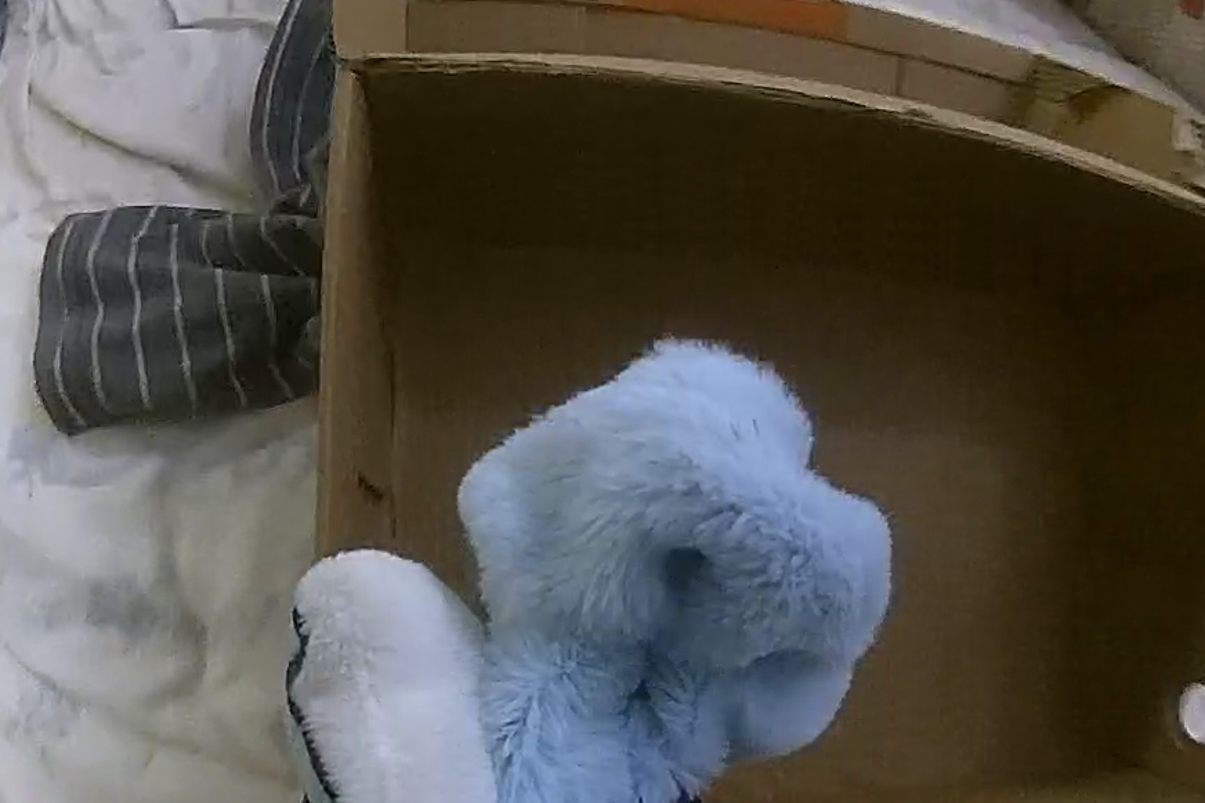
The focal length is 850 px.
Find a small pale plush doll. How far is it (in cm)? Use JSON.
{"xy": [683, 600], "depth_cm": 8.7}
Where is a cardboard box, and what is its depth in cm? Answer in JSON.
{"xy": [1035, 344], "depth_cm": 26.5}
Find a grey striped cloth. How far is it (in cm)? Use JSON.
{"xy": [167, 307], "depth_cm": 27.7}
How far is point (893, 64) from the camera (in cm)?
30.2
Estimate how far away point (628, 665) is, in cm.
9.1
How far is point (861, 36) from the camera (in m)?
0.30
